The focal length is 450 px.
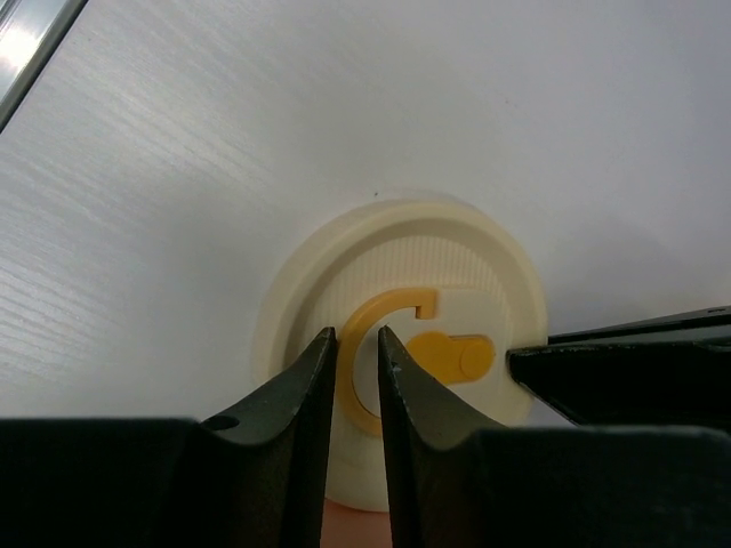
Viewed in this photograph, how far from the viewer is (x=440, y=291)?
0.516 feet

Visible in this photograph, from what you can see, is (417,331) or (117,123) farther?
(417,331)

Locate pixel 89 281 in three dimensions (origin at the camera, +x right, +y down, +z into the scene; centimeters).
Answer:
(-8.1, 0.1, 13.1)

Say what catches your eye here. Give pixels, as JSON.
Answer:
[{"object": "yellow ring handle", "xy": [377, 307]}]

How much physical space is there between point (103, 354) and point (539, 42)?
19.6cm

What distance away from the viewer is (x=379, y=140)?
0.522ft

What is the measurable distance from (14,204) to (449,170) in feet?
0.458

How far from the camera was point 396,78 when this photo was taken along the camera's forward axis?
0.519 ft

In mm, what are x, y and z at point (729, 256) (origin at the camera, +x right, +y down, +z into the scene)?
(207, -12, 252)

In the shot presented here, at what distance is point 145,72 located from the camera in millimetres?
128

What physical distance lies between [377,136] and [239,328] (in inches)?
3.23

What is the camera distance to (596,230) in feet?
0.681

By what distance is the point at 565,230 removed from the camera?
0.656ft

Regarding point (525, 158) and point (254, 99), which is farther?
point (525, 158)

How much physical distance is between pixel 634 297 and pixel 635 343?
0.093m

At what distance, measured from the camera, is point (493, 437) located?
0.114ft

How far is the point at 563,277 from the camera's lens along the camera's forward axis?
8.03 inches

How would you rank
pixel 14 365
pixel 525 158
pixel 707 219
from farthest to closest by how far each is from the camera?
pixel 707 219
pixel 525 158
pixel 14 365
